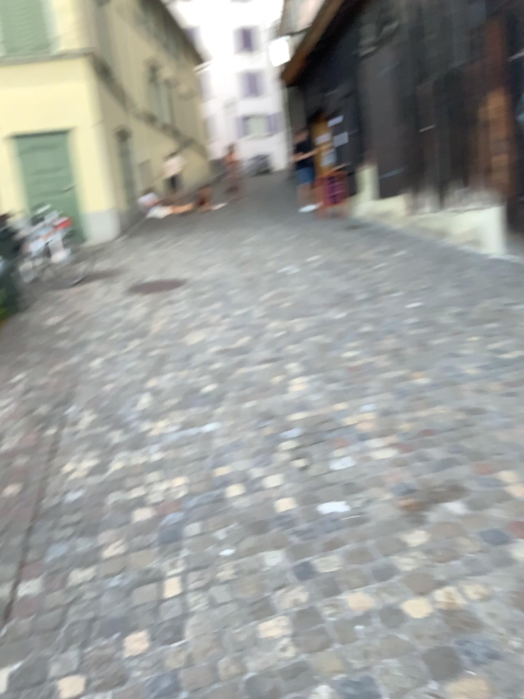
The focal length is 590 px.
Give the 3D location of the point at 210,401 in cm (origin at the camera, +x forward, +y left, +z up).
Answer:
(354, 31, -36)

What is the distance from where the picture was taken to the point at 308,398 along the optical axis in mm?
3412

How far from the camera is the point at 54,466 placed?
9.70ft

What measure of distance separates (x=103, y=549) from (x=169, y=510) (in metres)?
0.31

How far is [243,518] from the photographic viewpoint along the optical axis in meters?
2.31

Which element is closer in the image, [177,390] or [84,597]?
[84,597]

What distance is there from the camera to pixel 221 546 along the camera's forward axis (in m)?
2.16

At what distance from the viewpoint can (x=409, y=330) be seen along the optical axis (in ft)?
14.6

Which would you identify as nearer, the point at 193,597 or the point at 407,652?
the point at 407,652

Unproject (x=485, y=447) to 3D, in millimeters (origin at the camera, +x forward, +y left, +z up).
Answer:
(2615, -1002, -472)

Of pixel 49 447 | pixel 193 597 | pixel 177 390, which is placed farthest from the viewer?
pixel 177 390

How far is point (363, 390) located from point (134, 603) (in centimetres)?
191

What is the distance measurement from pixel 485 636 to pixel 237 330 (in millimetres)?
3577

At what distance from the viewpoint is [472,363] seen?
143 inches

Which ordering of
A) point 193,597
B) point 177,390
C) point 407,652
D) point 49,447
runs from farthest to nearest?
1. point 177,390
2. point 49,447
3. point 193,597
4. point 407,652

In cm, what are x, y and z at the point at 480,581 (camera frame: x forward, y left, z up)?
(182, -68, -74)

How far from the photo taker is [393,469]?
253cm

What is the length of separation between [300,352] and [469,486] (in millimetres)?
2046

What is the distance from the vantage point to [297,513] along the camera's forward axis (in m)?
2.30

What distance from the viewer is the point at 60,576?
2.12 m

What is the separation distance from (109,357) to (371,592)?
329 cm

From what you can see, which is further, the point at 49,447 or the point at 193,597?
the point at 49,447

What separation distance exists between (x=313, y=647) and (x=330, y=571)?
12.7 inches
